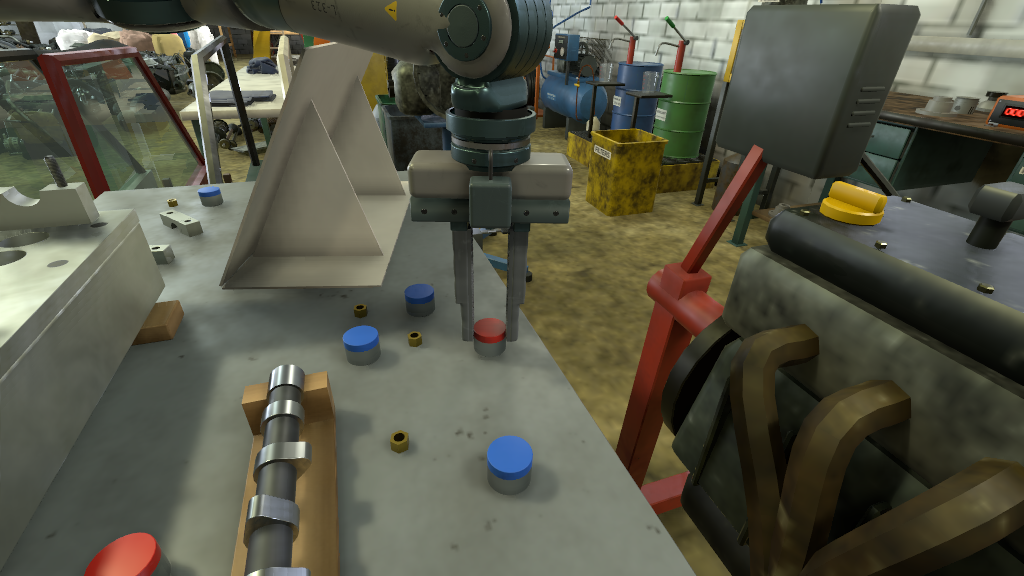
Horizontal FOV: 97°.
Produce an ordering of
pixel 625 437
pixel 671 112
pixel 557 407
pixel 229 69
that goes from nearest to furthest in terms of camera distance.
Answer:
pixel 557 407
pixel 625 437
pixel 229 69
pixel 671 112

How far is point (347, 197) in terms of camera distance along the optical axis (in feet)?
1.959

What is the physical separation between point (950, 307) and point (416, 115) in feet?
6.349

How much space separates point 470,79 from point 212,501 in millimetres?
345

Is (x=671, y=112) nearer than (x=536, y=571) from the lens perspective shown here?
No

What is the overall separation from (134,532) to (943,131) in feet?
8.234

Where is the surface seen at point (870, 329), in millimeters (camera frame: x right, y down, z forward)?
(326, 38, 417)

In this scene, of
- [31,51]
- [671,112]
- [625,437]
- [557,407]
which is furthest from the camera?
[671,112]

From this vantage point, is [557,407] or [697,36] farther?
[697,36]

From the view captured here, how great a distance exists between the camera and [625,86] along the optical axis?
408.1 cm

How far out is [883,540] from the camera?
34.3cm

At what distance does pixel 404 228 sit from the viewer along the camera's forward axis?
0.734 metres

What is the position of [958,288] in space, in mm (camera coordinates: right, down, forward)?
(359, 0, 368)

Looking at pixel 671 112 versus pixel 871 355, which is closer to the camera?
pixel 871 355

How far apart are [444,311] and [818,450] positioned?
0.384 metres

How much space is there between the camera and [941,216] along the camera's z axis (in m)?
0.504

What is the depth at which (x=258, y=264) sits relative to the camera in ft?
2.005

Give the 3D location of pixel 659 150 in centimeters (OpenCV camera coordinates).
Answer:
(98.2, -91.5, 305.3)

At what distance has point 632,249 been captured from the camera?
2.741 metres

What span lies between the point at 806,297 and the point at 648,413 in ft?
1.811

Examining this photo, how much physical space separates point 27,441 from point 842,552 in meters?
0.593

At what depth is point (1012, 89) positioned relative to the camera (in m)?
2.077

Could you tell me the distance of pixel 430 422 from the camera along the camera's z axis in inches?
15.22
